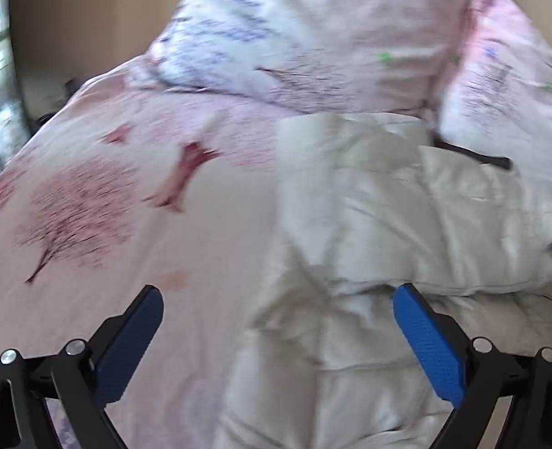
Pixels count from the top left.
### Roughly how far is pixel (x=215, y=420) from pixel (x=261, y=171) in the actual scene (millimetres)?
I get 236mm.

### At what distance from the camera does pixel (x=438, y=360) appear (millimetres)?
About 68mm from the camera.

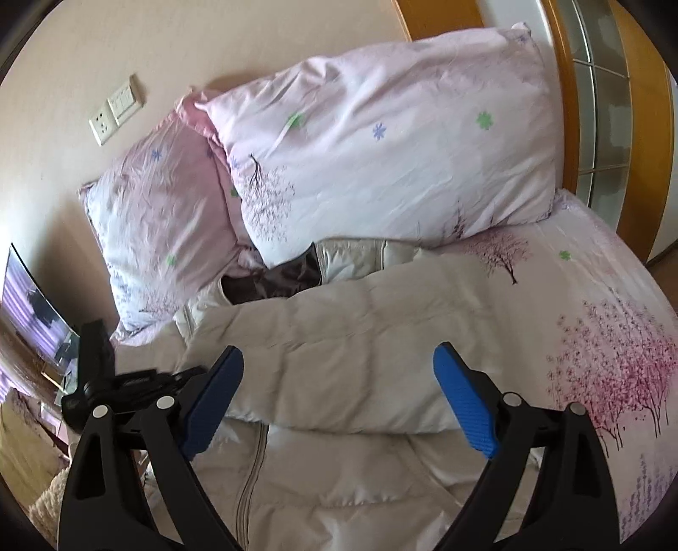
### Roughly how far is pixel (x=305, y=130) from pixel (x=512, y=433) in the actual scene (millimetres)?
I get 341mm.

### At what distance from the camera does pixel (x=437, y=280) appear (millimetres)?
About 282mm from the camera.

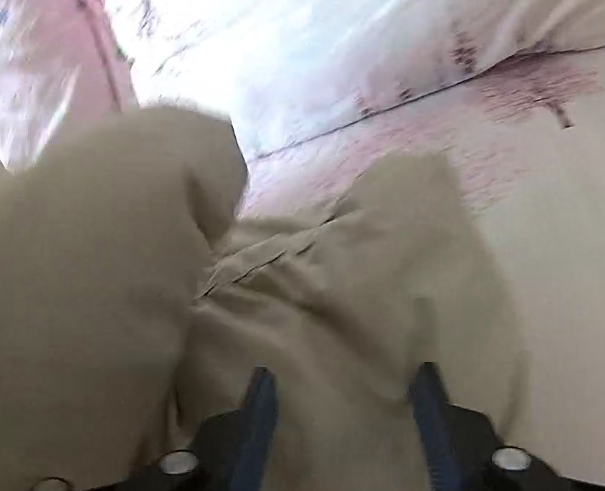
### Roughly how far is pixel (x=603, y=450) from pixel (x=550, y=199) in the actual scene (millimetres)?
I get 171mm.

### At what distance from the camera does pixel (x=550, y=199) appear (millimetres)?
About 263mm from the camera.

